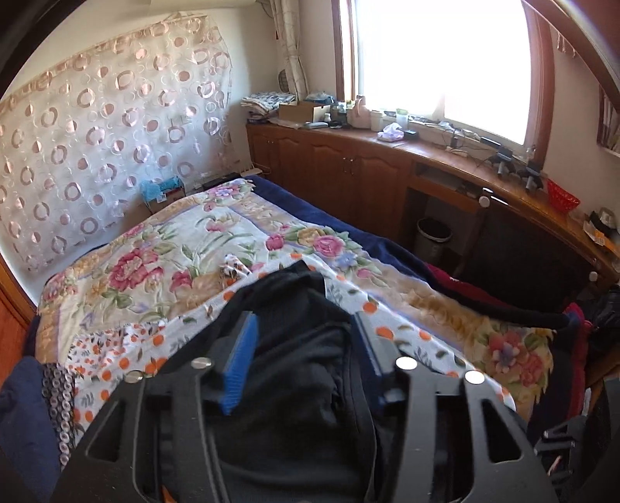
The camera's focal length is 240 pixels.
Find the distance between the spot at pixel 439,183 and the spot at pixel 375,195.
1) 9.2 inches
2) 15.9 inches
3) 5.3 inches
4) 3.1 inches
Answer: 2
The spot at pixel 388,133 is how far from the camera?
1) 29.4 inches
2) 19.5 inches
3) 66.8 inches
4) 44.3 inches
Answer: 4
Work out how much farther the spot at pixel 436,357 lies from the camera than the spot at pixel 221,367 does.
1) 12.3 inches
2) 6.9 inches
Answer: 2
The spot at pixel 436,357 and the spot at pixel 388,133: distance?
1) 88.5 inches
2) 48.9 inches
3) 27.1 inches
Answer: 2
